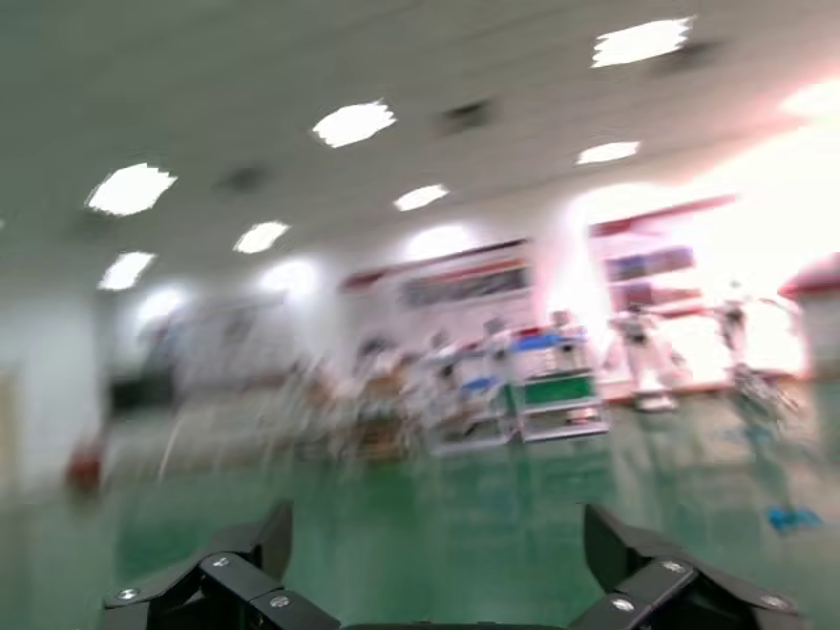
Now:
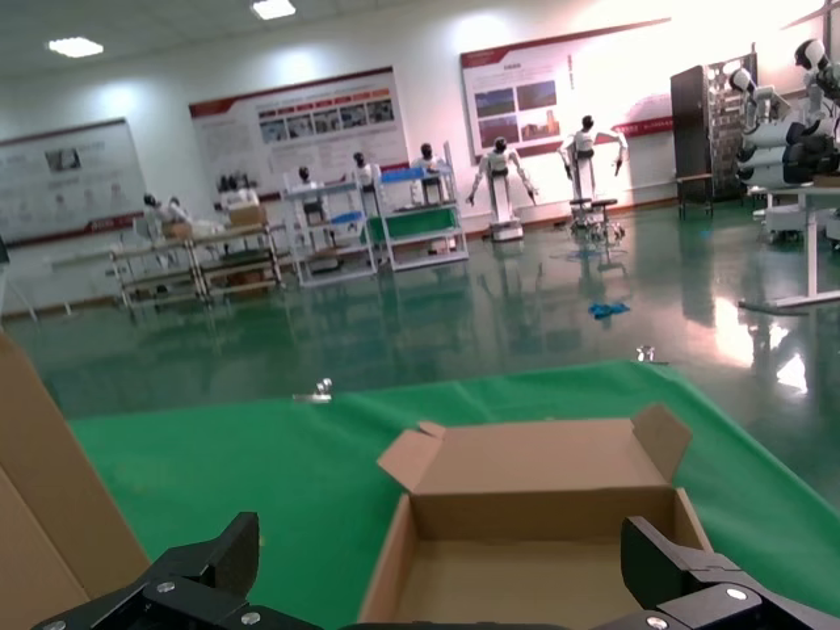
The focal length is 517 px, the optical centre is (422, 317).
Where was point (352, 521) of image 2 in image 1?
out of view
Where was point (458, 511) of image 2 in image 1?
out of view
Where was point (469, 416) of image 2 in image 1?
out of view
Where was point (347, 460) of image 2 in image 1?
out of view
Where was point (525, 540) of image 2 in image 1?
out of view
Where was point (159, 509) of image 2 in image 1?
out of view
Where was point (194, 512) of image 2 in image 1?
out of view
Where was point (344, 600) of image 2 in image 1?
out of view
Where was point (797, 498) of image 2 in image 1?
out of view
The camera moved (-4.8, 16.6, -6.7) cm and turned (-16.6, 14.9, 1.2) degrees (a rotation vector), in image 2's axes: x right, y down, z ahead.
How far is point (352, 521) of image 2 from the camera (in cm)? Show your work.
Same point in image 1: out of view, so can't triangulate
Depth: about 53.0 cm
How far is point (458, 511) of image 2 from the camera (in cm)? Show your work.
Same point in image 1: out of view, so can't triangulate
Depth: about 47.6 cm
